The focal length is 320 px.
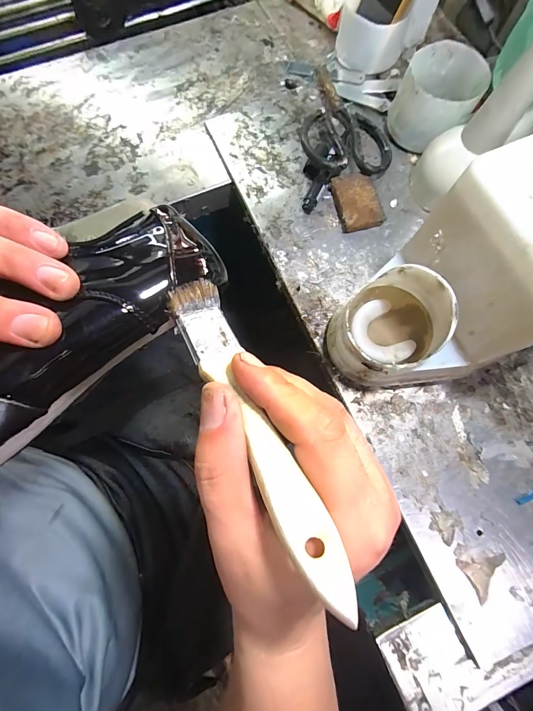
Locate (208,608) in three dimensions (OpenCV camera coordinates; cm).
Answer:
(-7.0, 30.4, 38.5)

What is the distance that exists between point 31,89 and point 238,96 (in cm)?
29.0

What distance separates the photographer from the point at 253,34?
18.64 inches

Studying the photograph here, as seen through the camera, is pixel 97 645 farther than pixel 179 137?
No

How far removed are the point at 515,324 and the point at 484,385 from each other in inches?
4.65

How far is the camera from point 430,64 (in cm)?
37.5

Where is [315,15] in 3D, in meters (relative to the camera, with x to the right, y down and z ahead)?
(0.071, -0.491, 0.463)

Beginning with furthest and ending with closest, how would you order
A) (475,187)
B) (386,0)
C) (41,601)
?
(386,0) > (41,601) > (475,187)

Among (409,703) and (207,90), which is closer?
(409,703)

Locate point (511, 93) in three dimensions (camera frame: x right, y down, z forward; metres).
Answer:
(0.214, -0.228, 0.279)

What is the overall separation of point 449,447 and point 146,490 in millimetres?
359

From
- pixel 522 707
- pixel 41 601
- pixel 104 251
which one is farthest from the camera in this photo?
pixel 522 707

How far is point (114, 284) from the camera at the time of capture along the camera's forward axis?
16.5 cm

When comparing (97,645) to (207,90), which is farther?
(207,90)

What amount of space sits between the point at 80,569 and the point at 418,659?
0.310 m

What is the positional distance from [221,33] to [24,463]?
62.7cm

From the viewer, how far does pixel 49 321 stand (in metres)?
0.136

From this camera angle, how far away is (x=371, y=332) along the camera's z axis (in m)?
0.328

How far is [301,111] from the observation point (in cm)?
42.2

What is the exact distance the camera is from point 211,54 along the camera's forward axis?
1.516 ft

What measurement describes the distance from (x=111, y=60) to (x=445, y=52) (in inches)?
17.40

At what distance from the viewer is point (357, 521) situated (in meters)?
0.115

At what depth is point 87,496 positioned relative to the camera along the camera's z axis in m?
0.328
